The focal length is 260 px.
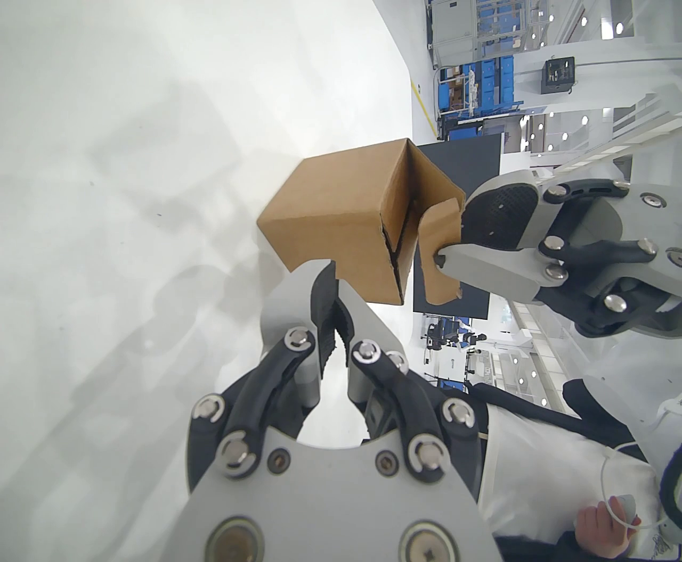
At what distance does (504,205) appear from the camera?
139mm

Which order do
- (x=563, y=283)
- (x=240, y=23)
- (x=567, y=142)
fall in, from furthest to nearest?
(x=567, y=142)
(x=240, y=23)
(x=563, y=283)

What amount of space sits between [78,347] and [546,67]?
7.457m

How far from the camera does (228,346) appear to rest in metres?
0.150

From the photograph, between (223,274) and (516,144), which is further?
(516,144)

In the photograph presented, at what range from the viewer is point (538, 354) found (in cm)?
549.8

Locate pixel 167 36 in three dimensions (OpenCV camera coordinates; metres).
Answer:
(-0.077, -0.116, 0.108)

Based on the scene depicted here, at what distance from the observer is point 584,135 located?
4.859m

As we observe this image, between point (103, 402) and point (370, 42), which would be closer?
point (103, 402)

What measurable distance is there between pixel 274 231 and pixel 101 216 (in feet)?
0.292

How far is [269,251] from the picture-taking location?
0.179 meters

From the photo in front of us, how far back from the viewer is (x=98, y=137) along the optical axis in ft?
0.296

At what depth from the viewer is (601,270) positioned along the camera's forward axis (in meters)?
0.102

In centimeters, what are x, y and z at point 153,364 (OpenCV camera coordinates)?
(-8.2, 3.7, 11.3)

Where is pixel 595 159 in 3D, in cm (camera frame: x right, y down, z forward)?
(545.5, -259.7, 480.9)

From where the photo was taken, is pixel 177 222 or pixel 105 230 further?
pixel 177 222

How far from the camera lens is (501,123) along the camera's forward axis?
5.699 m

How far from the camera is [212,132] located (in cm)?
13.4

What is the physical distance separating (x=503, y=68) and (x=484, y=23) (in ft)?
3.544

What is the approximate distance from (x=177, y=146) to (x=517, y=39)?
712.0cm

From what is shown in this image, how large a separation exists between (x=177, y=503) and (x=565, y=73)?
750.4 cm

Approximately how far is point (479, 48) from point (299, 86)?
263.23 inches

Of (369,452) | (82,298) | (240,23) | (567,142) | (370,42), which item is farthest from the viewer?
(567,142)
